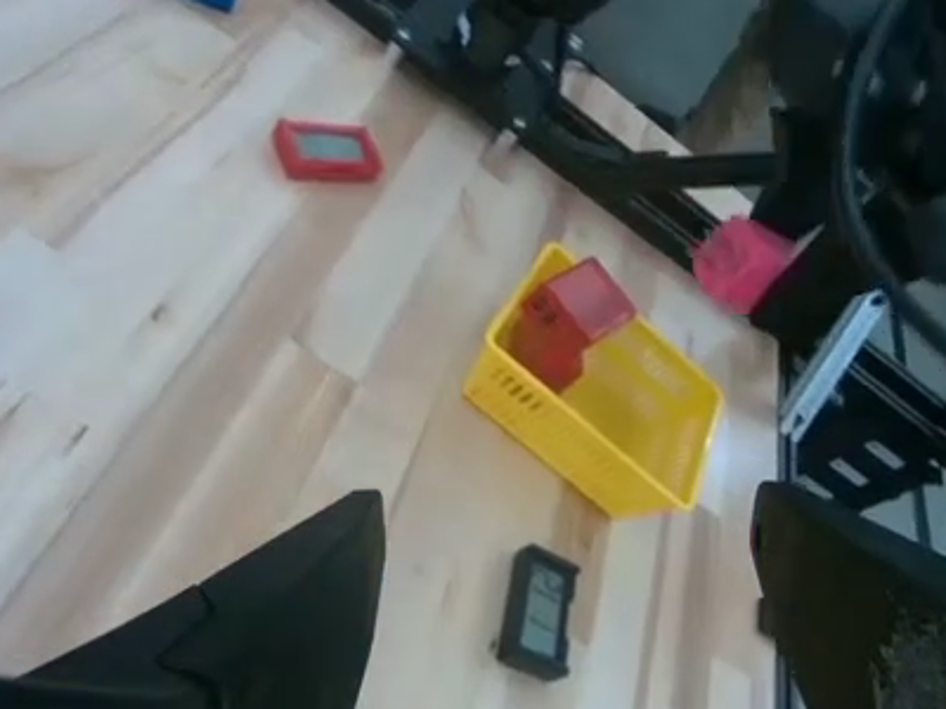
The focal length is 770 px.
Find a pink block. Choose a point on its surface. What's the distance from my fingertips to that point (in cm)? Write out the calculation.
Where the fingertips would meet: pixel (580, 521), depth ≈ 11.0 cm
Pink block: pixel (743, 258), depth ≈ 34.6 cm
Ahead = object depth − fingertip depth = 34.6 − 11.0 = 23.6 cm
Right of the fingertips ≈ 9.6 cm
Down from the fingertips ≈ -7.8 cm
Straight-line distance = √(ahead² + right² + down²) = √(23.6² + 9.6² + (-7.8)²) = 26.6 cm
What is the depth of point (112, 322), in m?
0.361
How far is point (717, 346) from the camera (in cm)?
64.4
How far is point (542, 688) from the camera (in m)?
0.392
